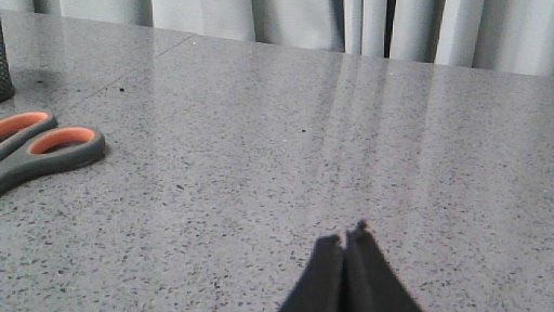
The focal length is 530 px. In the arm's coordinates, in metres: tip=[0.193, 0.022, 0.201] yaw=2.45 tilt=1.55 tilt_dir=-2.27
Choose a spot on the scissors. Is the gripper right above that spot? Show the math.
Scissors: at (37, 148)
Going straight down, the gripper lands: below the image
Offset right in the image ~ -0.191 m
Offset up in the image ~ 0.215 m
Image right, in the arm's axes = (cos(yaw), sin(yaw)) = (cos(2.45), sin(2.45)) = (-0.770, 0.638)
Image up, in the arm's axes = (-sin(yaw), cos(yaw)) = (-0.638, -0.770)
Move = offset right * image right + offset up * image up = -0.191 * (-0.770, 0.638) + 0.215 * (-0.638, -0.770) = (0.010, -0.287) m
Goal = tip + move = (0.193, 0.022) + (0.010, -0.287) = (0.203, -0.265) m
Length of the move = sqrt(0.010**2 + (-0.287)**2) = 0.287 m
Lined up (within 0.02 m)? 0.287 >= 0.02, so no
